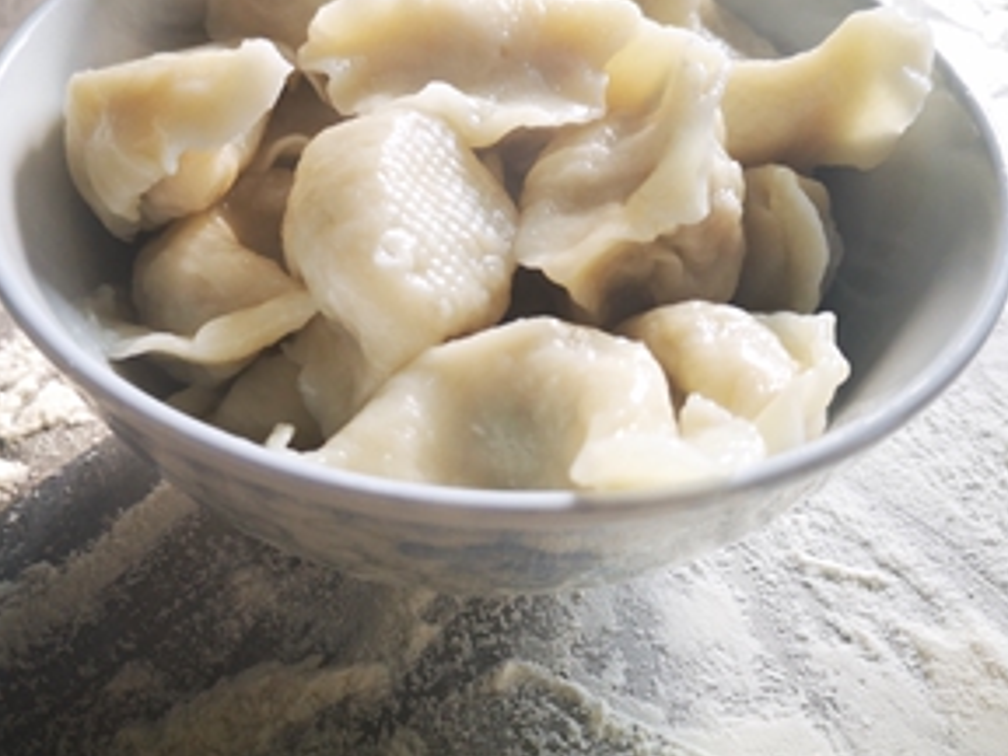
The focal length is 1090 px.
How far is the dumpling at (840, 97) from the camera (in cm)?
19.6
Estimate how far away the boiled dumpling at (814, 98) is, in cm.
19.6
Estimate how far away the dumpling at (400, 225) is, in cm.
17.2
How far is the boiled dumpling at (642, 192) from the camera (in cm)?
18.6
